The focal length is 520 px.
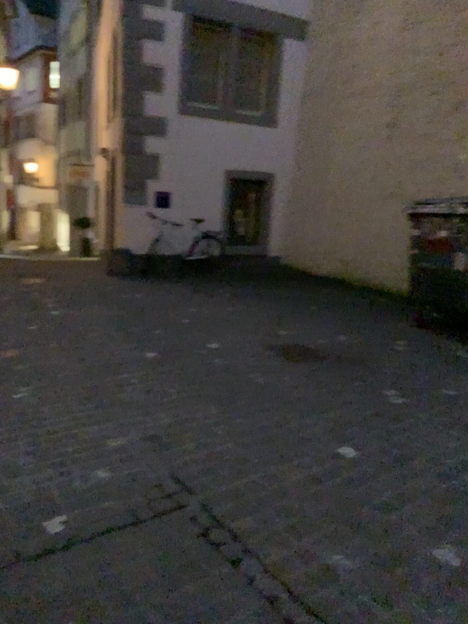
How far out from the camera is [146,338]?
4852mm

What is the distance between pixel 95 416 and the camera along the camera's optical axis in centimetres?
316

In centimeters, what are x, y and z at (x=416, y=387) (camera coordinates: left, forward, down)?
(-129, 367, 58)

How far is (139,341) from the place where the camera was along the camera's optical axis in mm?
4766

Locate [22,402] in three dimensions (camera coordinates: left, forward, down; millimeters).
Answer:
(1334, 3297, 613)

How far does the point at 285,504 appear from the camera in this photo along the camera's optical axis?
235 cm

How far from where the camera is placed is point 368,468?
2.64m

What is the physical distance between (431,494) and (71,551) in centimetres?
159

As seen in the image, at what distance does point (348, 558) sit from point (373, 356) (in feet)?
8.39

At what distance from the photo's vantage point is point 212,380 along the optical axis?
12.6ft

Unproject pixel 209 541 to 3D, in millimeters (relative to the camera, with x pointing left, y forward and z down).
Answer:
(94, 2090, 945)

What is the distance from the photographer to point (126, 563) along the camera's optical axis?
1924mm

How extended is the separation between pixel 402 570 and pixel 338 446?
0.95 m

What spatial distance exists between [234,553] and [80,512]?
0.68m

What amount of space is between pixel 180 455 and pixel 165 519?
1.81 feet

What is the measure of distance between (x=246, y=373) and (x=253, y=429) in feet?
3.10

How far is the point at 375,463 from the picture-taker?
8.81ft

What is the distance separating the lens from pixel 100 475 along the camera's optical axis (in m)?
2.52
